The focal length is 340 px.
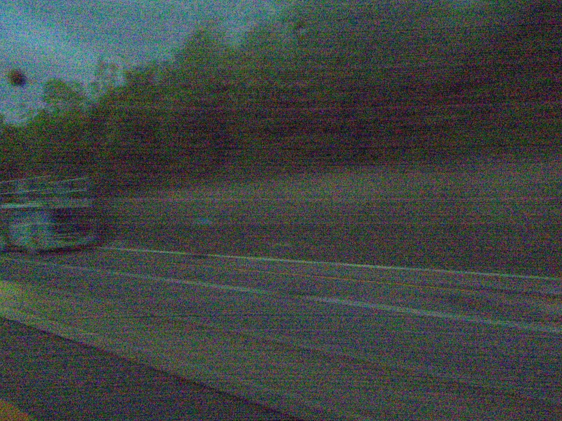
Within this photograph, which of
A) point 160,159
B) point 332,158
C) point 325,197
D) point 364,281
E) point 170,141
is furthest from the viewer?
point 160,159

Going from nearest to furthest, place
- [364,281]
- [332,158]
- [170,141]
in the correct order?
1. [364,281]
2. [332,158]
3. [170,141]

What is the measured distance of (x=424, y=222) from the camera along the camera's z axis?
907cm

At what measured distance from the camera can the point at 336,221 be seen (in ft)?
34.0

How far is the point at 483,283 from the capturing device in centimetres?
731

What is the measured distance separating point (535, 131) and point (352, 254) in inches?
240

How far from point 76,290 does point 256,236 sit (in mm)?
5815

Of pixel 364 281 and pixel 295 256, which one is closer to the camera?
pixel 364 281

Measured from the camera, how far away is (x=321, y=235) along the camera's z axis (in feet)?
34.4

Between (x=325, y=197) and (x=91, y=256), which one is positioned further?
(x=91, y=256)

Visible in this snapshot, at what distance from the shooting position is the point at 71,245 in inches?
675

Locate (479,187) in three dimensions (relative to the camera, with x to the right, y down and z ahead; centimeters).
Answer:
(484, -55, 845)

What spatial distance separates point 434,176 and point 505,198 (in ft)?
5.41

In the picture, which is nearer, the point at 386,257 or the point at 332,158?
the point at 386,257

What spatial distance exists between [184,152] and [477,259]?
13604 mm

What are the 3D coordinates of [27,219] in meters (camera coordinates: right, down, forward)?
(-11.57, 0.40, 15.64)

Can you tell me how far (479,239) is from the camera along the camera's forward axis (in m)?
8.37

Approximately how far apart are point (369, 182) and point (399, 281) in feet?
10.0

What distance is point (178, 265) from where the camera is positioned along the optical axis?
35.8 ft

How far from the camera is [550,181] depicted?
25.5 ft

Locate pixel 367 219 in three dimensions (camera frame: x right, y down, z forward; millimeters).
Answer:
(2474, 249, 9902)

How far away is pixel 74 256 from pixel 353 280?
1122cm

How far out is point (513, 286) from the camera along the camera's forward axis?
704 centimetres
